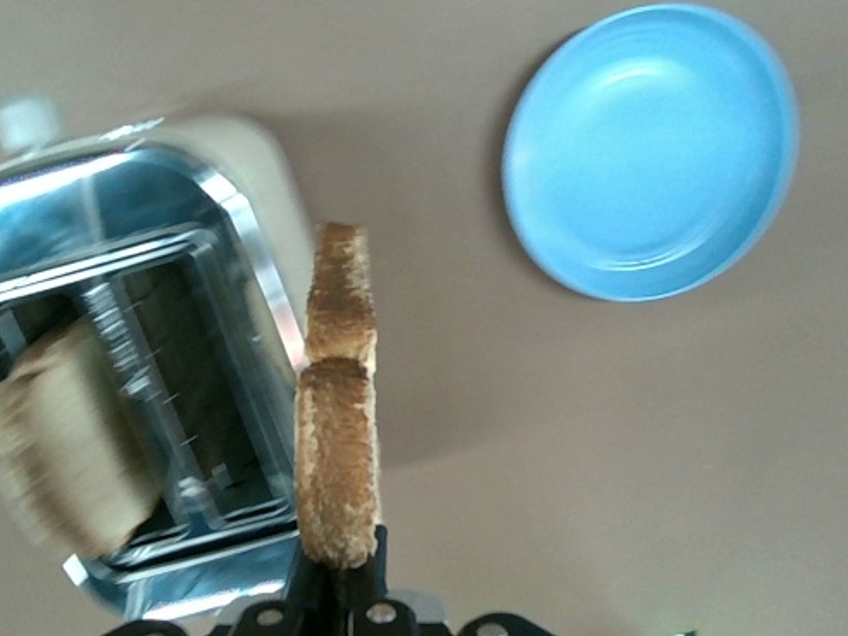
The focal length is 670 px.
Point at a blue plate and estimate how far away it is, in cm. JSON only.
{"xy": [650, 149], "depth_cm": 46.3}
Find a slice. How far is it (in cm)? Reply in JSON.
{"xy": [340, 416], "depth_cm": 13.9}
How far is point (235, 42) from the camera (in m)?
0.429
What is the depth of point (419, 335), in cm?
50.6
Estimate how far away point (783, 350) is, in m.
0.533
